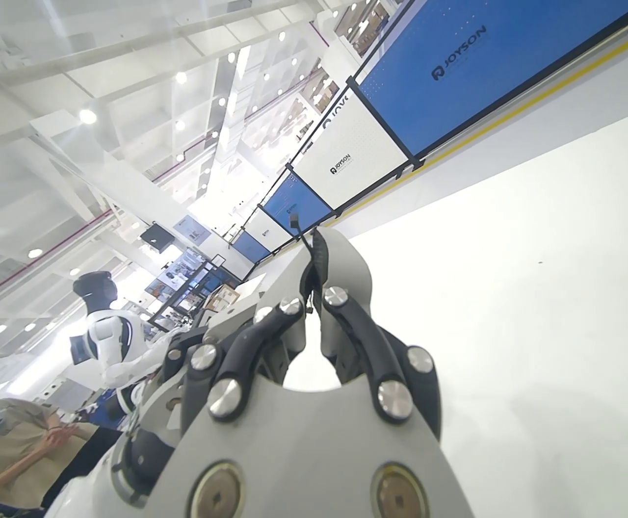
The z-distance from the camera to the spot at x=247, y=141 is 6.48 metres.
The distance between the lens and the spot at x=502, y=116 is 1.77 metres.
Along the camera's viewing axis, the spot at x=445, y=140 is 2.14 metres out.
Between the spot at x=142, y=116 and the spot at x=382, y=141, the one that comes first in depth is the spot at x=382, y=141.
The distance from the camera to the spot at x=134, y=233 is 5.28 metres.
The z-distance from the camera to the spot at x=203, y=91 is 5.02 metres.
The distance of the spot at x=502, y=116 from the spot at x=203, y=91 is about 5.82 metres.
